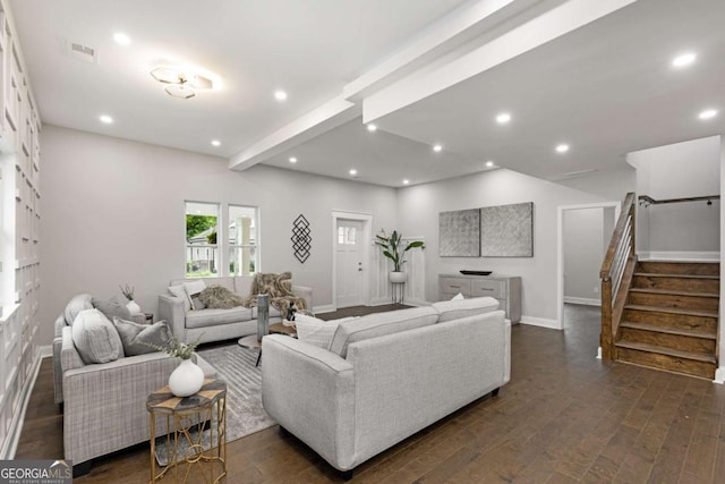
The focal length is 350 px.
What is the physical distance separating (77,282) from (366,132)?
4309 millimetres

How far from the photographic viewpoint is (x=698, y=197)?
5.06 meters

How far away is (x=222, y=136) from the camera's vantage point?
482 centimetres

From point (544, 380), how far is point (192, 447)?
321 cm

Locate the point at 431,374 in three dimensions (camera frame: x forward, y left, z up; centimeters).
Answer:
(241, -48, -92)

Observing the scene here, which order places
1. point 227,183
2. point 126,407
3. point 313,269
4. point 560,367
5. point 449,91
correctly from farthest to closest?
point 313,269
point 227,183
point 560,367
point 449,91
point 126,407

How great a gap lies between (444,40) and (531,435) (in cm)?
283

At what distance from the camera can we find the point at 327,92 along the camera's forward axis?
135 inches

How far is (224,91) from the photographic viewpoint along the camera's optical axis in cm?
346

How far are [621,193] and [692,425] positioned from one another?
359 centimetres

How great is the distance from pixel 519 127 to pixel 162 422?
3846mm

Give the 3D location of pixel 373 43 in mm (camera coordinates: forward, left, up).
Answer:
(2627, -82, 1504)

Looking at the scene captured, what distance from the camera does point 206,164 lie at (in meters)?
5.68

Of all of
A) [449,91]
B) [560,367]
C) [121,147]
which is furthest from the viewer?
[121,147]

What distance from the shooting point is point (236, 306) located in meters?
5.18

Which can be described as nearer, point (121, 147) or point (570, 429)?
point (570, 429)

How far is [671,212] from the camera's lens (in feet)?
18.1

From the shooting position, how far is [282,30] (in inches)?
98.0

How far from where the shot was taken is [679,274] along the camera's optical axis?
15.3 feet

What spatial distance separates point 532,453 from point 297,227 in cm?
539

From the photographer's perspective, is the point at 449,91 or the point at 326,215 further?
the point at 326,215

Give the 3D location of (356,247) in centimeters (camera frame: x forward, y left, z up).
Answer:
(802, 14, -13)
